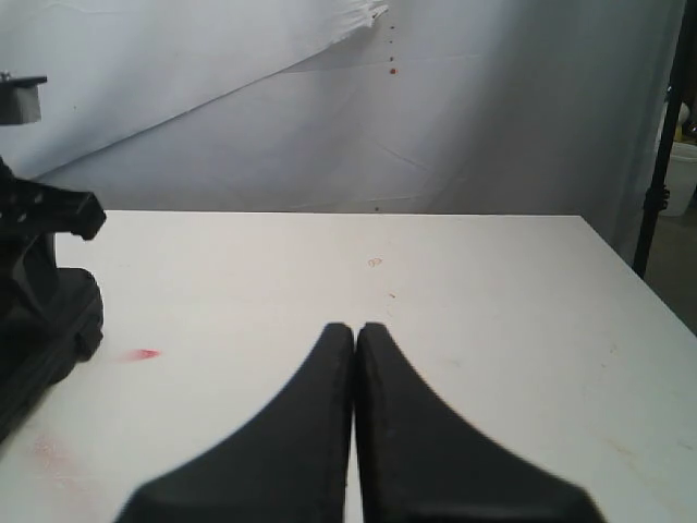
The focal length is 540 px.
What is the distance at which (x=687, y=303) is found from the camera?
5.564 feet

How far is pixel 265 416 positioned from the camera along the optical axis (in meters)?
0.077

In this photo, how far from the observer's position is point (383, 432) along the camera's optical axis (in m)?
0.073

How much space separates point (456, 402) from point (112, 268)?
381mm

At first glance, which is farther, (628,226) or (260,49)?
(628,226)

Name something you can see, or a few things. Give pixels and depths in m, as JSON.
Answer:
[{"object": "grey backdrop", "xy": [437, 108], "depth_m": 0.951}, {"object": "table", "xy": [490, 304], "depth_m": 0.523}]

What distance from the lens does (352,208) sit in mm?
1031

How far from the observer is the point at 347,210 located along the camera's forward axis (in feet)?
3.390

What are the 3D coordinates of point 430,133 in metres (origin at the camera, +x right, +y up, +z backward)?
(0.150, 0.193, -0.971)

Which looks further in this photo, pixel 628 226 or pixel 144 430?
pixel 628 226

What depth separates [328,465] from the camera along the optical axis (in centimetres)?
6.2

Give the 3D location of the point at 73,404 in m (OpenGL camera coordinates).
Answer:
(-0.199, -0.120, -0.395)

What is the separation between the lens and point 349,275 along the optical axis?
568 millimetres

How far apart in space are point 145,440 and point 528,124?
2.728 feet

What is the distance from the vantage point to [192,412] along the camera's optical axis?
390mm

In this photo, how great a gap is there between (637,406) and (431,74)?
2.183 ft

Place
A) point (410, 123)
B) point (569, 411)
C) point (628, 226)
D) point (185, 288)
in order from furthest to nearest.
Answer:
point (628, 226) > point (410, 123) > point (185, 288) > point (569, 411)

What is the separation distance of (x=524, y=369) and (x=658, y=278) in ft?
5.440
